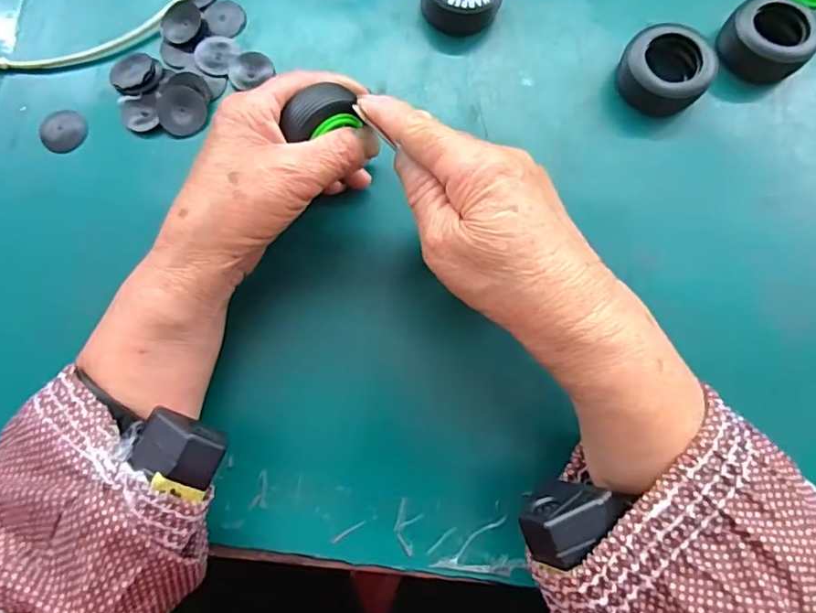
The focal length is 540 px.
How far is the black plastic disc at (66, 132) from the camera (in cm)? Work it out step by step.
Edge pixels: (38, 132), (88, 132)
Physical size ≈ 3.0 cm
Size in the image = 88 - 38 = 50 px
Distance from the camera = focal length * physical size / size in the image = 540 * 3.0 / 50 = 32.4 cm
